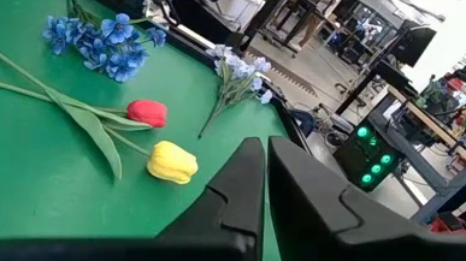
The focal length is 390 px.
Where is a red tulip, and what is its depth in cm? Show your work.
Position in the image: (147, 111)
Edge pixels: (129, 105), (167, 117)
Apparent span = sqrt((167 - 129)^2 + (117 - 105)^2) = 40 px
Actual span ≈ 4.4 cm
Depth = focal length * actual span / apparent span = 390 * 4.4 / 40 = 42.9 cm
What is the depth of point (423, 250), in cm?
3.6
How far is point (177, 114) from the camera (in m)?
0.519
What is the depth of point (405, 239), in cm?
3.9
